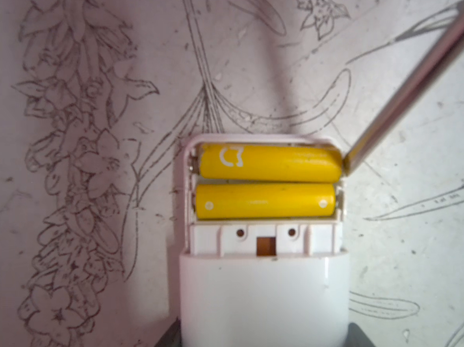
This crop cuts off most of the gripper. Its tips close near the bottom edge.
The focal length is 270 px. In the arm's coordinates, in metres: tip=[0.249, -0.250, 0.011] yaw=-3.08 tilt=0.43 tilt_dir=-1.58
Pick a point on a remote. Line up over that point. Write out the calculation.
Remote: pixel (264, 307)
Spot straight below the gripper: (262, 340)
Offset right in the image ≈ 0.000 m
Offset up in the image ≈ 0.019 m
Image right, in the arm's axes = (cos(yaw), sin(yaw)) = (cos(-3.08), sin(-3.08)) = (-0.998, -0.062)
Image up, in the arm's axes = (-sin(yaw), cos(yaw)) = (0.062, -0.998)
Move = offset right * image right + offset up * image up = 0.000 * (-0.998, -0.062) + 0.019 * (0.062, -0.998) = (0.001, -0.019) m
Target = tip + move = (0.249, -0.250) + (0.001, -0.019) = (0.250, -0.269) m
Distance to move = sqrt(0.001^2 + (-0.019)^2) = 0.019 m
Lined up before the move (within 0.02 m)? 0.019 < 0.02, so yes
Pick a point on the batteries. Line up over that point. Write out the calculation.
Batteries: pixel (266, 201)
Spot straight below the gripper: (262, 340)
Offset right in the image ≈ 0.001 m
Offset up in the image ≈ 0.048 m
Image right, in the arm's axes = (cos(yaw), sin(yaw)) = (cos(-3.08), sin(-3.08)) = (-0.998, -0.062)
Image up, in the arm's axes = (-sin(yaw), cos(yaw)) = (0.062, -0.998)
Move = offset right * image right + offset up * image up = 0.001 * (-0.998, -0.062) + 0.048 * (0.062, -0.998) = (0.002, -0.048) m
Target = tip + move = (0.249, -0.250) + (0.002, -0.048) = (0.251, -0.298) m
Distance to move = sqrt(0.002^2 + (-0.048)^2) = 0.048 m
Lined up before the move (within 0.02 m)? 0.048 >= 0.02, so no
